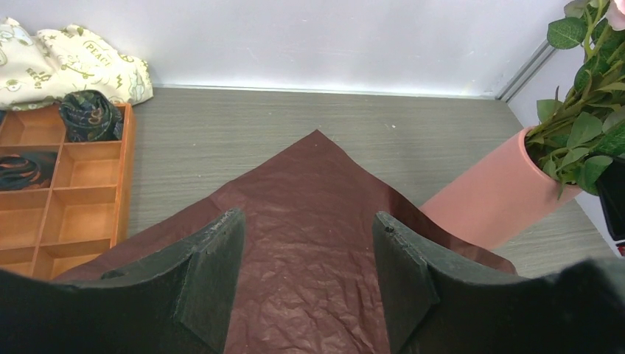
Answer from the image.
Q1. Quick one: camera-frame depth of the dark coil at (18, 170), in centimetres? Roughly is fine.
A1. 42 centimetres

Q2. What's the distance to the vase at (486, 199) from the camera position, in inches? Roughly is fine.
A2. 16 inches

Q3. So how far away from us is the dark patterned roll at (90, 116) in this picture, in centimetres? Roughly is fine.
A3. 48 centimetres

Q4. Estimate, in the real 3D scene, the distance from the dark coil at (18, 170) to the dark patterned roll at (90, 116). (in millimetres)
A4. 116 millimetres

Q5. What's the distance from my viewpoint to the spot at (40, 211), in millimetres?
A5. 457 millimetres

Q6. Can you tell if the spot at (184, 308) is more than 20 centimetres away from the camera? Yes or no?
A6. no

